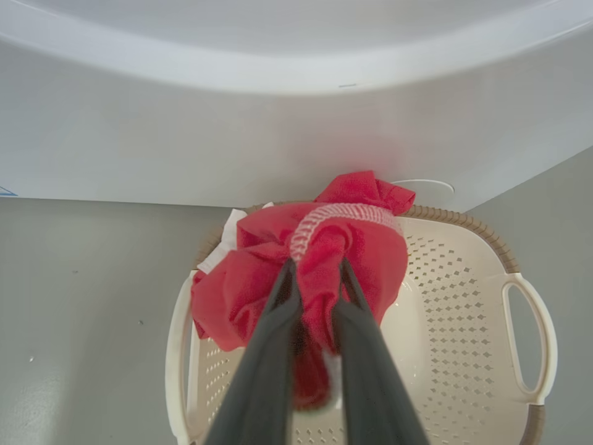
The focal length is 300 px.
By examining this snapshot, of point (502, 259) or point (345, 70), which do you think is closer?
point (345, 70)

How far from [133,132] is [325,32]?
14.7 cm

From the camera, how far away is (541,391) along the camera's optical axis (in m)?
0.218

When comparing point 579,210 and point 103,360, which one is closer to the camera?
point 103,360

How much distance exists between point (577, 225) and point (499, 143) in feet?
1.373

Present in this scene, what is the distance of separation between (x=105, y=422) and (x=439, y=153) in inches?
16.46

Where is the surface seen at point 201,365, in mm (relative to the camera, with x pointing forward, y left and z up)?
(264, 81, -123)

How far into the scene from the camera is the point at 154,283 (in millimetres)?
358

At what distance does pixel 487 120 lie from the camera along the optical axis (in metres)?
0.193

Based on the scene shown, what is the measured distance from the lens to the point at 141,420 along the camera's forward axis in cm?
32.2

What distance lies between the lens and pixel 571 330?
420 mm

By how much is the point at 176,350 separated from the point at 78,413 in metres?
0.203

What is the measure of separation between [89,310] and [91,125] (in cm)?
23.1

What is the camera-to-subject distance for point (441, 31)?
0.147 meters

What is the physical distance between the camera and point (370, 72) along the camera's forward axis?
0.554 ft

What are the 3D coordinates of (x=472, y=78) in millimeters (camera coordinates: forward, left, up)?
(158, -98, 80)

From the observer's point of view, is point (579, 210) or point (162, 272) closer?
point (162, 272)

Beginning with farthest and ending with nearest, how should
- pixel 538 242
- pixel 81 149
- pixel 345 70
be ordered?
1. pixel 538 242
2. pixel 81 149
3. pixel 345 70

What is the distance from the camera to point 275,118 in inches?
7.86

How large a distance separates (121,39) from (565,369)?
0.622 metres

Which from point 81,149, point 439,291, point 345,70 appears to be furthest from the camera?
point 439,291

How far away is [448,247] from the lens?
29.3 cm

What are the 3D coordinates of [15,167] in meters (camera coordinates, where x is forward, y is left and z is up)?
(0.262, 0.240, 0.047)
